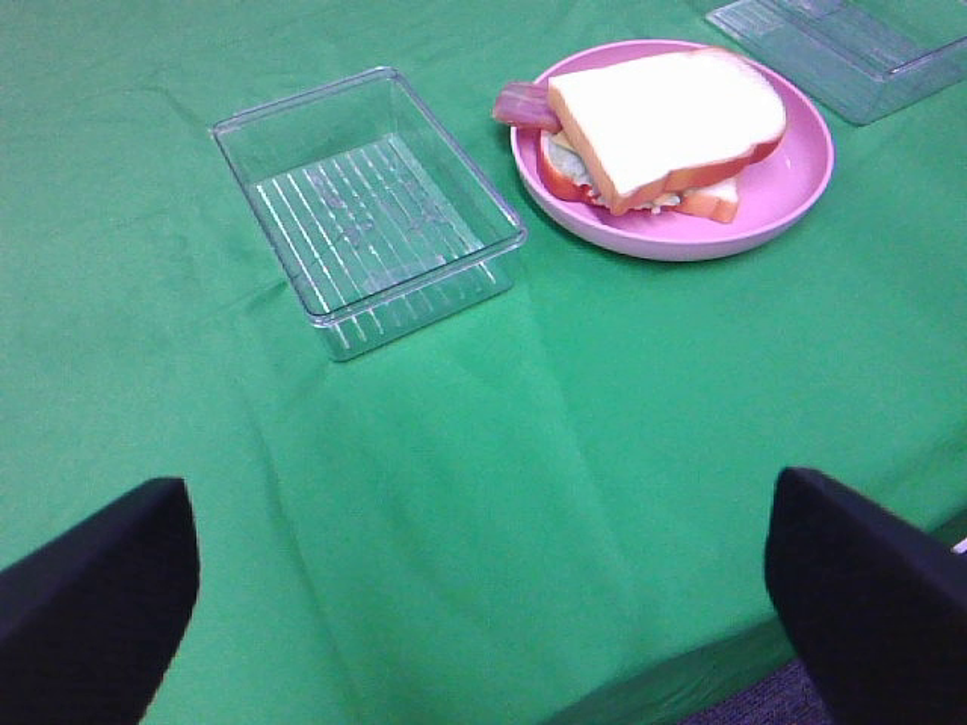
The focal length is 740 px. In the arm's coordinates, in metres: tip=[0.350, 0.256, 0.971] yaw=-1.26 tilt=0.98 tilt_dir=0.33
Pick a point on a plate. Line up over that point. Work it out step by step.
Plate: at (783, 185)
Where the gripper would land: below the image
Error right in the image ~ 0.200 m
Error up in the image ~ 0.323 m
Image right, in the arm's axes = (cos(yaw), sin(yaw)) = (cos(-1.26), sin(-1.26)) = (0.306, -0.952)
Image up, in the arm's axes = (-sin(yaw), cos(yaw)) = (0.952, 0.306)
Move = error right * image right + error up * image up = 0.200 * (0.306, -0.952) + 0.323 * (0.952, 0.306) = (0.369, -0.092) m
Goal = tip + move = (0.350, 0.256) + (0.369, -0.092) = (0.719, 0.164) m
Length of the move = sqrt(0.369**2 + (-0.092)**2) = 0.380 m
Lined up to begin with (within 0.02 m)? 0.380 >= 0.02, so no
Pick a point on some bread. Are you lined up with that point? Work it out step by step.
Bread: at (670, 121)
Where the gripper would land: below the image
Error right in the image ~ 0.120 m
Error up in the image ~ 0.342 m
Image right, in the arm's axes = (cos(yaw), sin(yaw)) = (cos(-1.26), sin(-1.26)) = (0.306, -0.952)
Image up, in the arm's axes = (-sin(yaw), cos(yaw)) = (0.952, 0.306)
Move = error right * image right + error up * image up = 0.120 * (0.306, -0.952) + 0.342 * (0.952, 0.306) = (0.362, -0.010) m
Goal = tip + move = (0.350, 0.256) + (0.362, -0.010) = (0.712, 0.246) m
Length of the move = sqrt(0.362**2 + (-0.010)**2) = 0.362 m
Lined up (within 0.02 m)? 0.362 >= 0.02, so no
